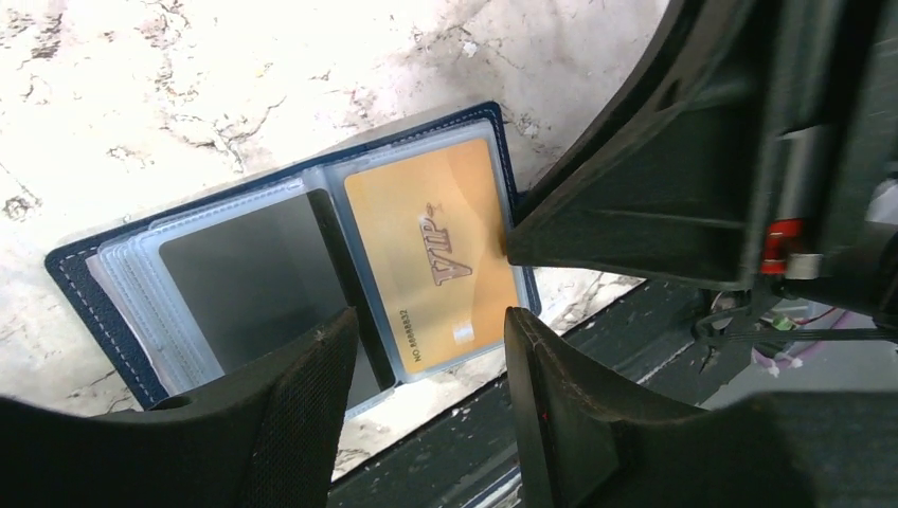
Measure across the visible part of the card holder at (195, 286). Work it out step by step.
True size ≈ 14.7 cm
Edges: (114, 362), (510, 223)
Apparent size = √((510 - 114)² + (362 - 223)²) = 420 px
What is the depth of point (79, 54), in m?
0.125
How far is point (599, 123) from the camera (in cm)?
16.3
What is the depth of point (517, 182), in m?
0.210
